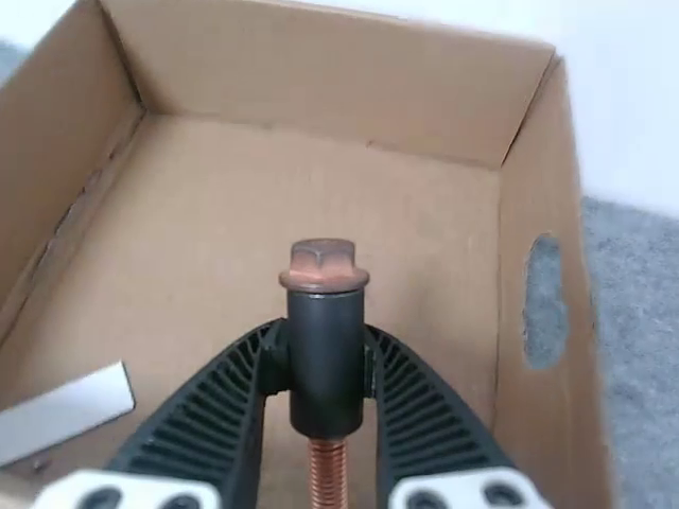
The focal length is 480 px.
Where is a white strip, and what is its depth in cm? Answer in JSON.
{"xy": [64, 415], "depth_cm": 16.5}
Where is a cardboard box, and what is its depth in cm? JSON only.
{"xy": [213, 203], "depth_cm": 21.8}
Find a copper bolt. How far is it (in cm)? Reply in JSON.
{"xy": [324, 278], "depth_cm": 10.9}
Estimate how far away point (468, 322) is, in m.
0.194
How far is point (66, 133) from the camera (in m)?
0.206
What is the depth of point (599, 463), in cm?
11.0
